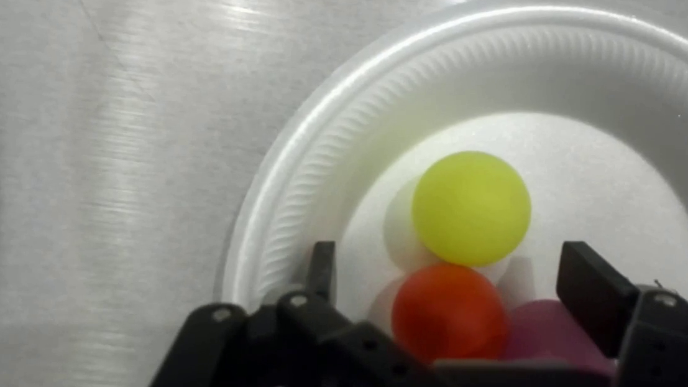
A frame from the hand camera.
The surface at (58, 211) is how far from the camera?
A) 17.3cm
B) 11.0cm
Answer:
A)
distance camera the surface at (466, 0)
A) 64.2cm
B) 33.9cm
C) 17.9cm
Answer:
C)
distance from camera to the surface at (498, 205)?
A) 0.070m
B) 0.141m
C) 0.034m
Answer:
B)
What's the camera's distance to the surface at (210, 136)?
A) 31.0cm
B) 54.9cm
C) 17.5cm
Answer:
C)
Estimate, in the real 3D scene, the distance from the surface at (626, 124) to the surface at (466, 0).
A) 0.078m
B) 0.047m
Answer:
A)
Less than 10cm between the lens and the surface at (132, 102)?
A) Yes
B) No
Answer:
B)
